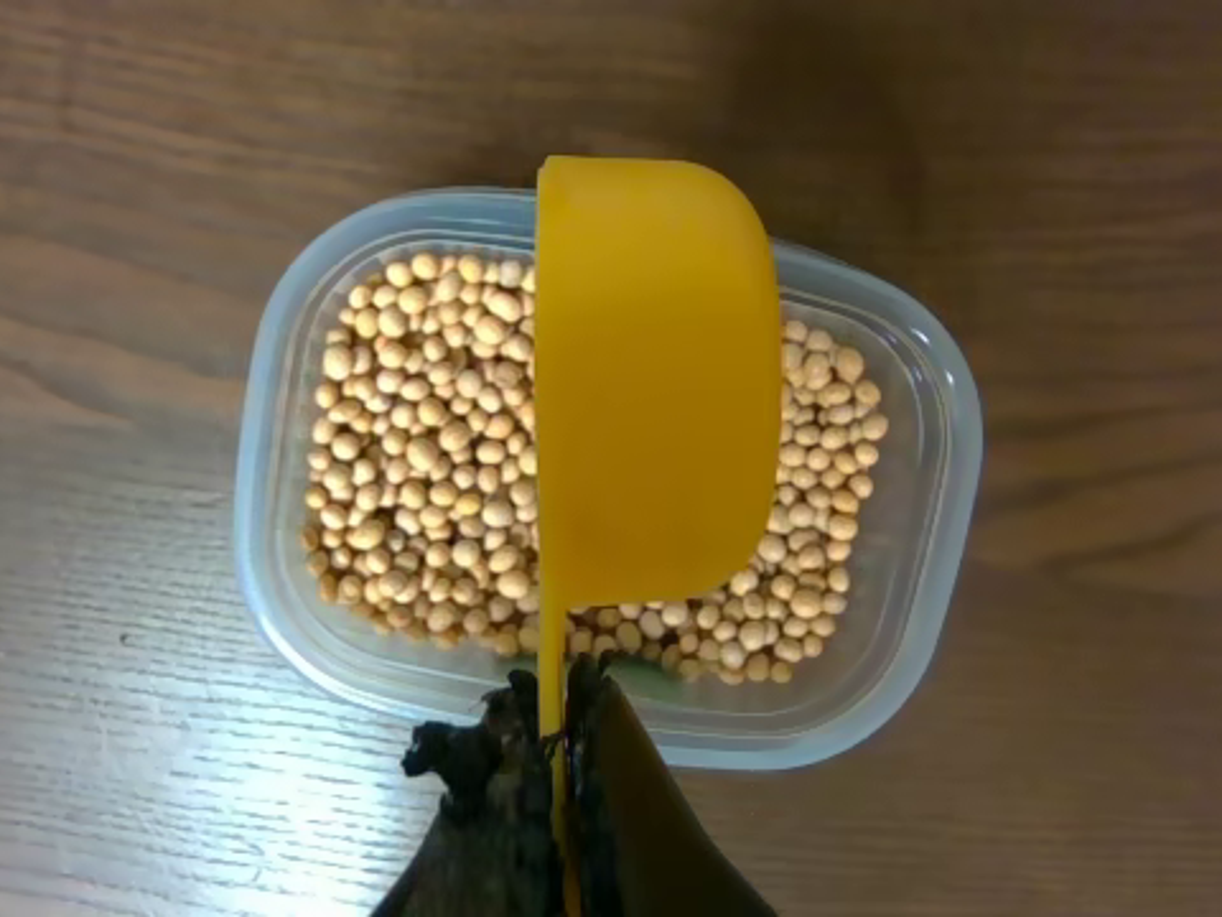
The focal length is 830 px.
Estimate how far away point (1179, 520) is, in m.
0.258
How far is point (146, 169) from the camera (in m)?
0.236
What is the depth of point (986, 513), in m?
0.257
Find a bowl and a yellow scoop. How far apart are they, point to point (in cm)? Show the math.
Bowl: pixel (729, 727), depth ≈ 19.5 cm
Yellow scoop: pixel (655, 306), depth ≈ 9.7 cm
Offset across the image ≈ 8.8 cm
Depth offset = 19.5 - 9.7 = 9.8 cm
Straight-line distance = sqrt(offset across the image^2 + depth offset^2) = sqrt(8.8^2 + 9.8^2) = 13.2 cm
